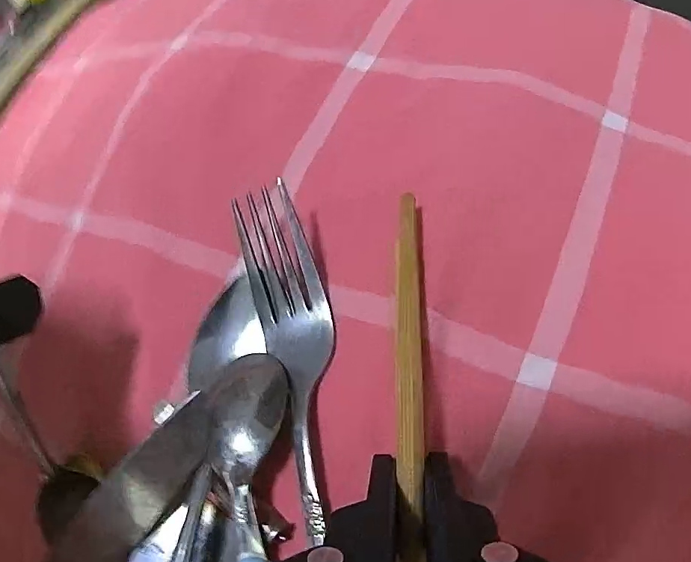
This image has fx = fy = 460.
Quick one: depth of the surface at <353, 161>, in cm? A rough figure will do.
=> 15 centimeters
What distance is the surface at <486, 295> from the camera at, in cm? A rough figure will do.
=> 12 centimeters
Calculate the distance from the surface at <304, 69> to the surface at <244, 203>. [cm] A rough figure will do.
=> 7 centimeters
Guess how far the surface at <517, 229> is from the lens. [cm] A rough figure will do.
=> 13 centimeters
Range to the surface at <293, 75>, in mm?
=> 178 millimeters
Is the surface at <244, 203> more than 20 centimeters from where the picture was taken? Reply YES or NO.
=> NO
